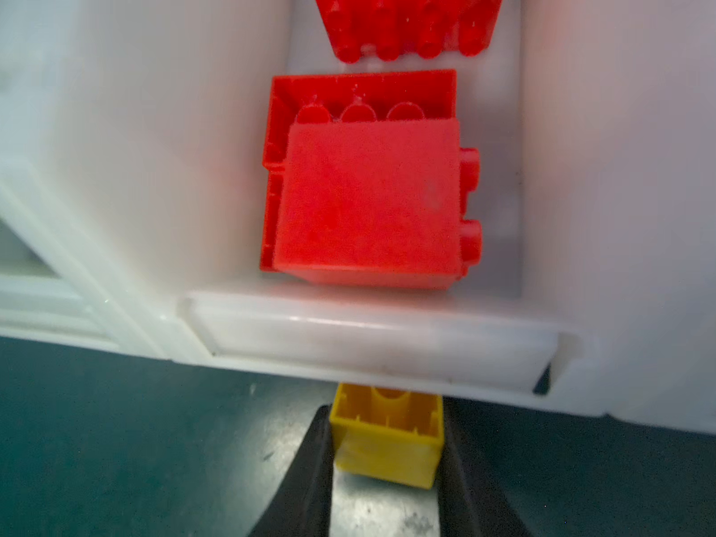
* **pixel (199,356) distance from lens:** 4 inches
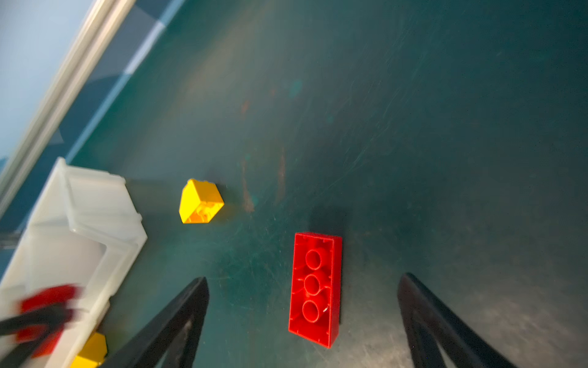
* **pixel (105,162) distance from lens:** 16 inches
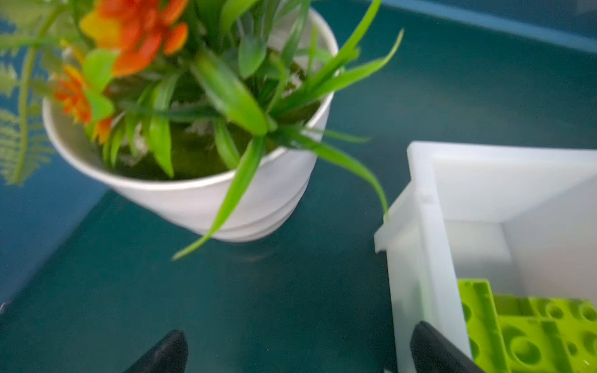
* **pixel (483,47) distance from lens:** 12 inches
